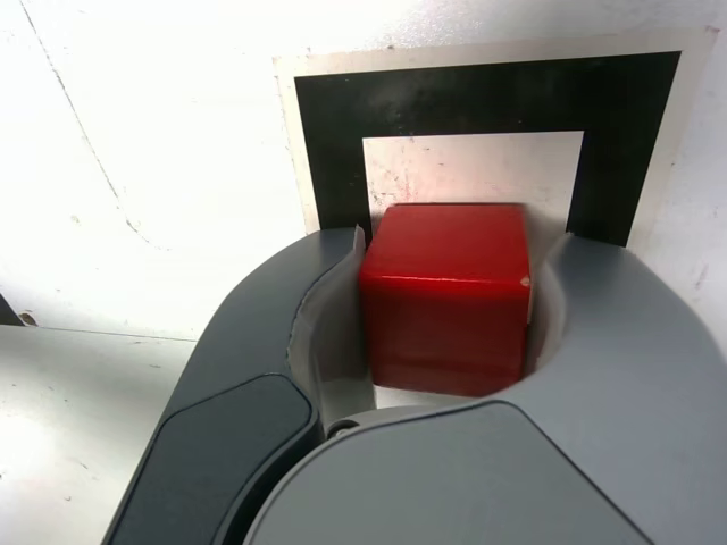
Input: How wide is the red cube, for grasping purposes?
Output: roughly 0.040 m
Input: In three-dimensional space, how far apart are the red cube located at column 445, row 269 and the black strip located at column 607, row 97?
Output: That's roughly 0.062 m.
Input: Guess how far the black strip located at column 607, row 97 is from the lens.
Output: Estimated at 0.113 m.
